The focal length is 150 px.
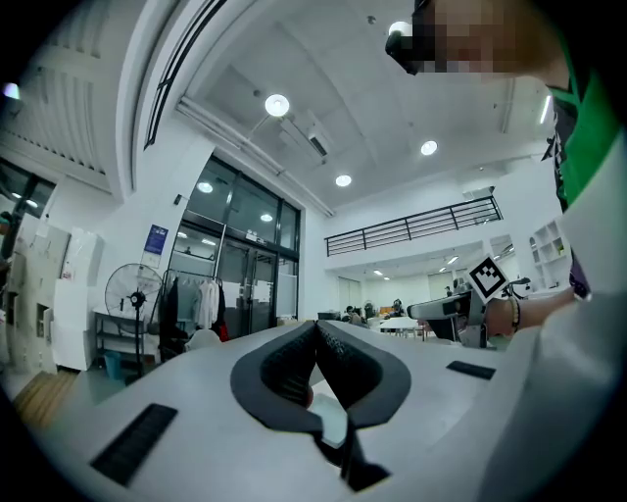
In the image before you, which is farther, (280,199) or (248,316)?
(280,199)

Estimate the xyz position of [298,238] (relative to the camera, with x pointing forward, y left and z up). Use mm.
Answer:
(5957, 605, 448)

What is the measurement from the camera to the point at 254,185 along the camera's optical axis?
14.963 ft

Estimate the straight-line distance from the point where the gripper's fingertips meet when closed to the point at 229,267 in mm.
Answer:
3888

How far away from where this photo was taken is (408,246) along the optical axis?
16.254 ft

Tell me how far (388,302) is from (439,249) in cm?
558.5

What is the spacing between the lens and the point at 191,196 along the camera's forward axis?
9.178 feet

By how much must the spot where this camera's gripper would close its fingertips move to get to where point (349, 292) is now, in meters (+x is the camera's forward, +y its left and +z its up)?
(8.674, -2.198, -2.581)

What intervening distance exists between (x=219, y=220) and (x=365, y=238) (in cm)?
530.4

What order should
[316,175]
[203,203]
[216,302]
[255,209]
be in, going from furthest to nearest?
1. [316,175]
2. [255,209]
3. [203,203]
4. [216,302]

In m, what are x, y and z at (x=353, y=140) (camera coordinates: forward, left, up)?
(4.608, -1.452, 3.980)

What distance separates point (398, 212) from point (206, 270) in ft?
22.445

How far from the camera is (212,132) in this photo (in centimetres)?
269.1

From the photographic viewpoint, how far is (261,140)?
4211mm

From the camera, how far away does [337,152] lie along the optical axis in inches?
199.37

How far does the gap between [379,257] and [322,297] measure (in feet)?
9.267

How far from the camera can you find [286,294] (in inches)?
192.43

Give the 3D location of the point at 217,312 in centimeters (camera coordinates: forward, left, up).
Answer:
(232.4, 173.6, -114.1)

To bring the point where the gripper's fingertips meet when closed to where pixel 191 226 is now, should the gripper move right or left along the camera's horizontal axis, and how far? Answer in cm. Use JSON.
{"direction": "left", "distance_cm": 267.7}

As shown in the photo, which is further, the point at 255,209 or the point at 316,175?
the point at 316,175

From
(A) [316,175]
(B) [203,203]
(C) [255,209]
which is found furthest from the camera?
(A) [316,175]

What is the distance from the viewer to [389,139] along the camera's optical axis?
439.4 centimetres

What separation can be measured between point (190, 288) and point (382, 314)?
9.902m

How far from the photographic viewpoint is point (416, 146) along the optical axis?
4.368 meters

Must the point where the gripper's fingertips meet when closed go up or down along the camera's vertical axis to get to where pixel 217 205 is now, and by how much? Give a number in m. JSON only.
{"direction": "up", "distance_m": 1.207}

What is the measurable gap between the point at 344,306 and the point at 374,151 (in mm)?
7598

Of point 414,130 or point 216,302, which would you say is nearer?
point 216,302
